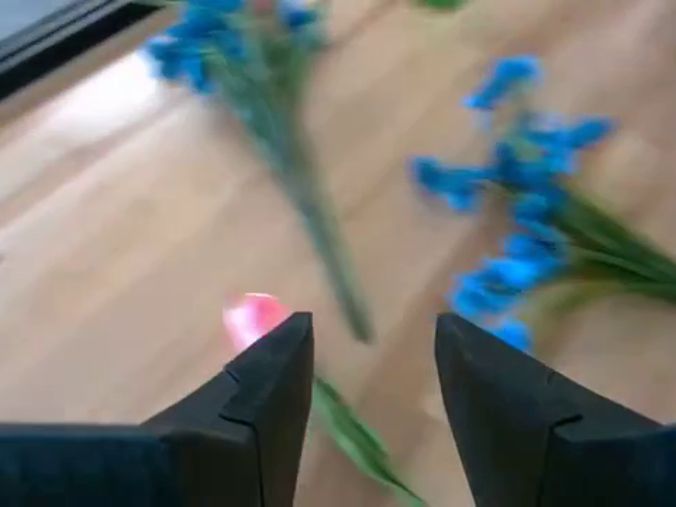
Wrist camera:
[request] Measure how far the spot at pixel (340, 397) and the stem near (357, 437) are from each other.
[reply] about 0.9 in
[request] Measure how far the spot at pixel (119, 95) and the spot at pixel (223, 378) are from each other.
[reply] about 13.8 in
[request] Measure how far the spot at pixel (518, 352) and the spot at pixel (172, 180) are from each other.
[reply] about 11.3 in
